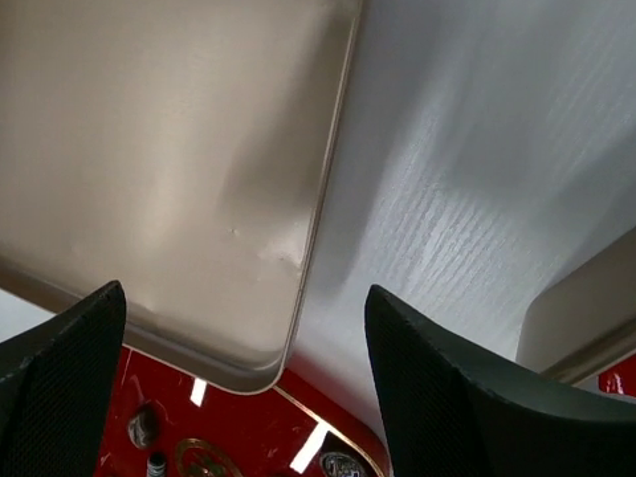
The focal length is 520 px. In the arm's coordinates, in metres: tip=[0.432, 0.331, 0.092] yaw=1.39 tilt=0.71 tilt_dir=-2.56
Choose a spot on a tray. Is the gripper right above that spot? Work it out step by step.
Tray: at (121, 96)
Where the gripper would land: (336, 219)
Error right in the picture ≈ -0.080 m
Error up in the picture ≈ 0.044 m
Picture right, in the arm's axes = (cos(yaw), sin(yaw)) = (cos(1.39), sin(1.39)) = (0.180, 0.984)
Picture up, in the arm's axes = (-sin(yaw), cos(yaw)) = (-0.984, 0.180)
Move = error right * picture right + error up * picture up = -0.080 * (0.180, 0.984) + 0.044 * (-0.984, 0.180) = (-0.058, -0.071) m
Target = tip + move = (0.432, 0.331) + (-0.058, -0.071) = (0.374, 0.260) m
Distance to move = sqrt((-0.058)^2 + (-0.071)^2) = 0.092 m
Lined up (within 0.02 m)? 0.092 >= 0.02, so no
